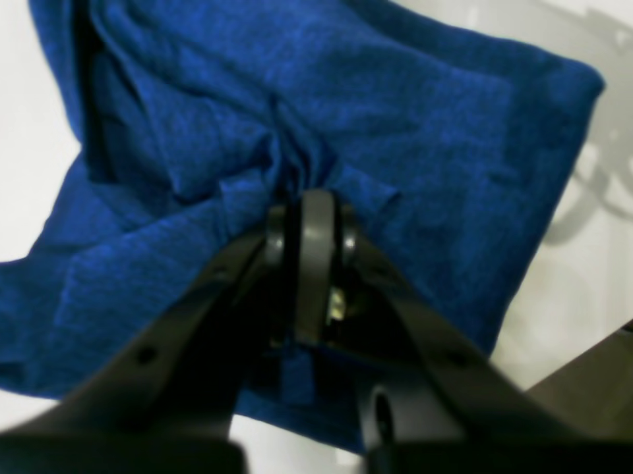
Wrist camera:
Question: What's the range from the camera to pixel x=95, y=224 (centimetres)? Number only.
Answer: 12.7

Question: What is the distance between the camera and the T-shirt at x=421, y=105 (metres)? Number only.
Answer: 0.142

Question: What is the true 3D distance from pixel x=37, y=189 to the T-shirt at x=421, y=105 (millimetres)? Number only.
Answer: 159

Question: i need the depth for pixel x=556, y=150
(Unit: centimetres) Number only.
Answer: 14.8

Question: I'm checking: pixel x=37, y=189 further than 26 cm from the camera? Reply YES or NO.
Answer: NO

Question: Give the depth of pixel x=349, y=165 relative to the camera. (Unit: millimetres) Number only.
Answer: 137

